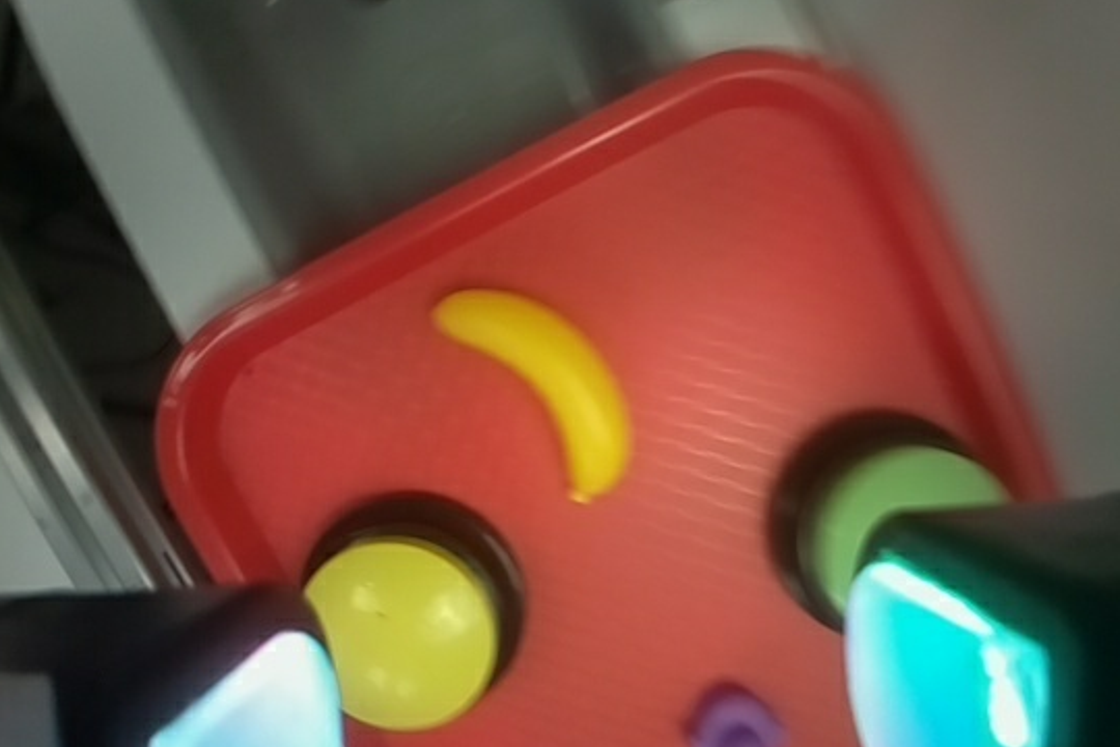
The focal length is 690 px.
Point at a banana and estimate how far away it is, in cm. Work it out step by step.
Position in the image: (548, 384)
Edges: (478, 288), (623, 474)
Span in the image = √((623 − 478)² + (474 − 288)²) = 236 px
True span ≈ 8.6 cm
Depth = focal length × true span ÷ span in the image = 690 × 8.6 ÷ 236 = 25.1 cm
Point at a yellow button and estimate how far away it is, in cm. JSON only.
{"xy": [405, 633], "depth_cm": 23.1}
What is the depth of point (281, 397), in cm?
26.0
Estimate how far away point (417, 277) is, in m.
0.258
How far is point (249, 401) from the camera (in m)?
0.260
